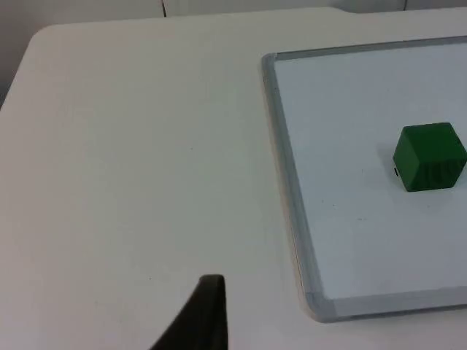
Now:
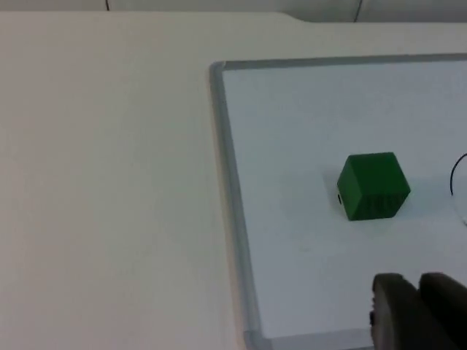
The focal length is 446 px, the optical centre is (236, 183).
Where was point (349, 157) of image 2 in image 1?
[404, 128]
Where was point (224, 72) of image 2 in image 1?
[276, 62]
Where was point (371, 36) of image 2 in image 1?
[421, 21]
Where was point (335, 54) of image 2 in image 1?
[385, 40]
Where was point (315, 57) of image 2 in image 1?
[365, 44]
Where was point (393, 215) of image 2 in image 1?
[452, 185]
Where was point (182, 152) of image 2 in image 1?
[239, 135]
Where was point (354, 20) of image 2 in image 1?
[403, 9]
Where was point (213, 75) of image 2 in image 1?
[265, 66]
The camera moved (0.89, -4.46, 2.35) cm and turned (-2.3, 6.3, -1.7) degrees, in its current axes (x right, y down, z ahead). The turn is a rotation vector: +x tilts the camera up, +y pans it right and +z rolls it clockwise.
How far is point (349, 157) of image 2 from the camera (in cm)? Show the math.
Same point in image 1: (404, 128)
Lens distortion: small
With the camera's turn undone = (404, 128) rotated by (2.3, -6.3, 1.7) degrees = (353, 116)
Shift in y = 116 - 157 = -41 px
Pixels from centre = 116 - 183 = -67 px
Depth = (focal length * move down - pixels from centre * move ahead) / shift = (446 * (-4.46) - (-67) * 2.35) / (-41) = (-1989.16 - (-157.45)) / (-41) = -1831.71 / (-41) = 44.7 cm
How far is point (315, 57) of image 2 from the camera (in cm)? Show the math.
Same point in image 1: (365, 44)
Lens distortion: small
With the camera's turn undone = (365, 44) rotated by (2.3, -6.3, 1.7) degrees = (319, 31)
Shift in y = 31 - 57 = -26 px
Pixels from centre = 31 - 183 = -152 px
Depth = (focal length * move down - pixels from centre * move ahead) / shift = (446 * (-4.46) - (-152) * 2.35) / (-26) = (-1989.16 - (-357.2)) / (-26) = -1631.96 / (-26) = 62.8 cm
